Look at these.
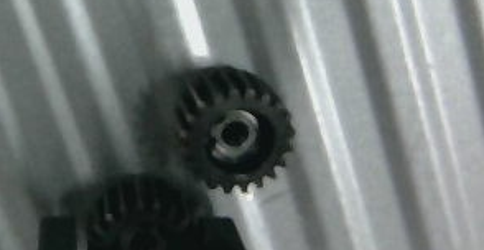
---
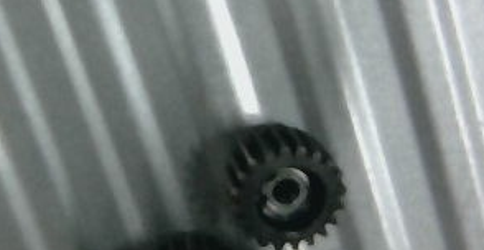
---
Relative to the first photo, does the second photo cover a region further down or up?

Up

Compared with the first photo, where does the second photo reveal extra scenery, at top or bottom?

Top

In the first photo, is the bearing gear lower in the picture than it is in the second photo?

No

